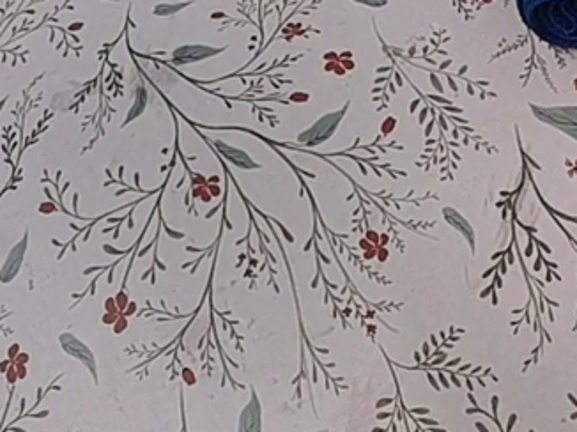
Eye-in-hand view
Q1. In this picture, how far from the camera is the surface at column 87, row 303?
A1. 0.28 meters.

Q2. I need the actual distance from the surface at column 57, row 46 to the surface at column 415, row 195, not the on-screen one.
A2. Roughly 0.25 meters.

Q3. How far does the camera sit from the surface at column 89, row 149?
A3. Depth: 0.32 meters.

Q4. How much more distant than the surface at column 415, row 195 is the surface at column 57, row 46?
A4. Just about 0.09 meters.

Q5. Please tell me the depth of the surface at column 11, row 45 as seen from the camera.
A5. It's roughly 0.37 meters from the lens.

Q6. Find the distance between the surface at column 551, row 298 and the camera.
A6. About 0.24 meters from the camera.

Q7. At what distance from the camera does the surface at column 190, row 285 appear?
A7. Looks like 0.27 meters.

